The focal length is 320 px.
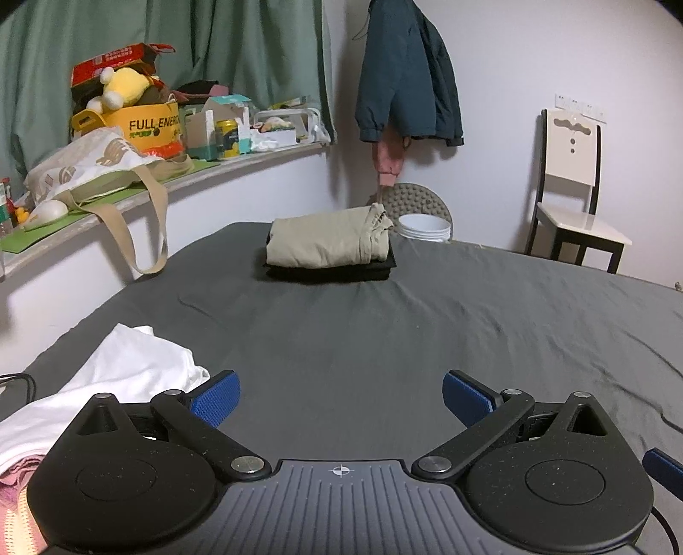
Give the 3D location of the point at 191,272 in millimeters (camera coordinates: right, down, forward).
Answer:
(-265, -44, 521)

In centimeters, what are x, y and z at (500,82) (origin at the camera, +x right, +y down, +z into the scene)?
(79.9, -107.9, 118.5)

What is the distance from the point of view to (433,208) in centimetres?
164.1

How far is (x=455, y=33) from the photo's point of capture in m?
1.11

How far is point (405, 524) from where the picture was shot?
1.78 inches

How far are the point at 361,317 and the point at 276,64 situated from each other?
3.956 feet

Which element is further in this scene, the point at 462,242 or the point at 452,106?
the point at 462,242

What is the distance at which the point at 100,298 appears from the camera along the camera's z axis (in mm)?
442

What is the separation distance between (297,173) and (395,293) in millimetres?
793

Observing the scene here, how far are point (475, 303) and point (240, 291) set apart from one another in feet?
1.16

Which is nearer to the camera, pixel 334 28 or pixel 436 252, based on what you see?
pixel 436 252

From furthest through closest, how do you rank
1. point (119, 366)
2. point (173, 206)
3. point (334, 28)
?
point (334, 28), point (173, 206), point (119, 366)

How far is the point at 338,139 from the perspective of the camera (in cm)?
146.1

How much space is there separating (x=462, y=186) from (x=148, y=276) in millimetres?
1547

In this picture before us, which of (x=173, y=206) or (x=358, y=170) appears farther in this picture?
(x=358, y=170)

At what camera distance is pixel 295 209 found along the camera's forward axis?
3.674 feet

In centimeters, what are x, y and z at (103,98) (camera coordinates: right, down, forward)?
(-71.5, -59.8, 61.8)

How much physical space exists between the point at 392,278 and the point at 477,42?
150.0cm

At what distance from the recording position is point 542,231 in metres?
1.43

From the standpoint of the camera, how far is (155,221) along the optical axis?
1.729 ft

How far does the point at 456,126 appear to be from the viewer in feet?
4.22

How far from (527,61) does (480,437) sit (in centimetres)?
181.7

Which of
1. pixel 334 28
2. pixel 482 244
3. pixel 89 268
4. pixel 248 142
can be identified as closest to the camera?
pixel 89 268
